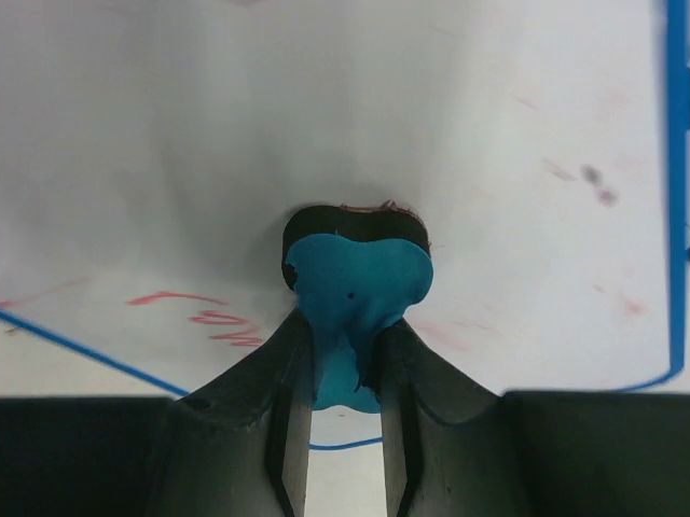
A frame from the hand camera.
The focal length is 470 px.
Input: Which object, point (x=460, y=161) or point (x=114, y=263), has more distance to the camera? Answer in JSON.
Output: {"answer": "point (x=460, y=161)"}
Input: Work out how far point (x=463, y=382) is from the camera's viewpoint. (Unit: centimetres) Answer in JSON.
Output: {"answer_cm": 8.5}
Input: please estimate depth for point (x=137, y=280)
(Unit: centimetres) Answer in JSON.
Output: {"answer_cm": 21.0}
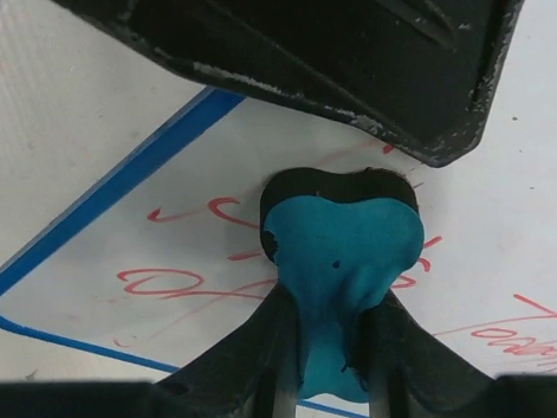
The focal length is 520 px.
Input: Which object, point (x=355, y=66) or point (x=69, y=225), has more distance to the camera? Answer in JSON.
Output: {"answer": "point (x=69, y=225)"}
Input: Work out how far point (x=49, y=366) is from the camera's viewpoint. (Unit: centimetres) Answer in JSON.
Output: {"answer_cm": 25.3}
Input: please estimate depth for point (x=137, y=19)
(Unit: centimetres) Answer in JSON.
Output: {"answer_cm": 6.5}
